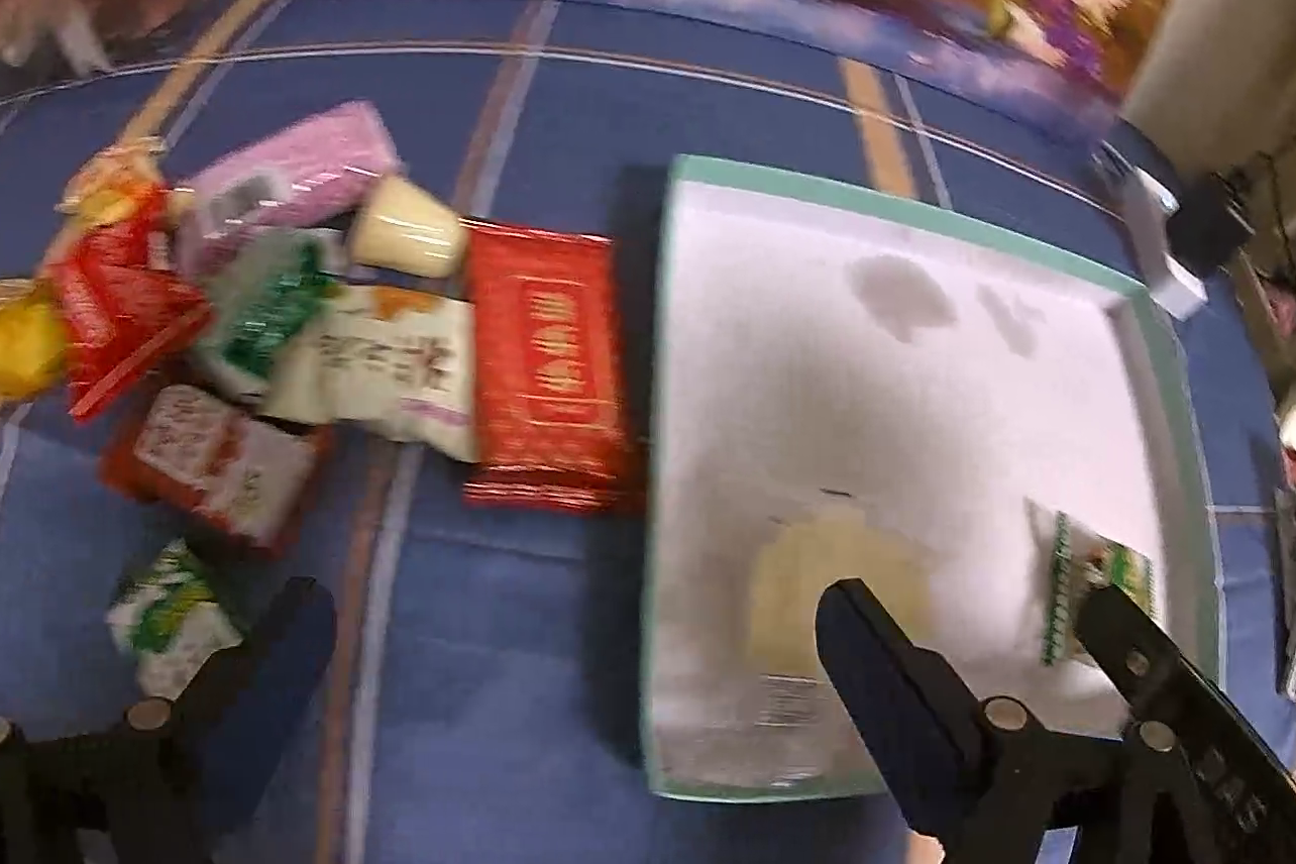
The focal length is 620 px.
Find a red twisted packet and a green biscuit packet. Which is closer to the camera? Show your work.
Red twisted packet: at (554, 445), depth ≈ 19.9 cm
Green biscuit packet: at (168, 619), depth ≈ 15.8 cm
Compare the depths: 15.8 < 19.9
Closer to the camera: green biscuit packet
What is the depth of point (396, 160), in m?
0.255
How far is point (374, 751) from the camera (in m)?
0.169
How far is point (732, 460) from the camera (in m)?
0.214
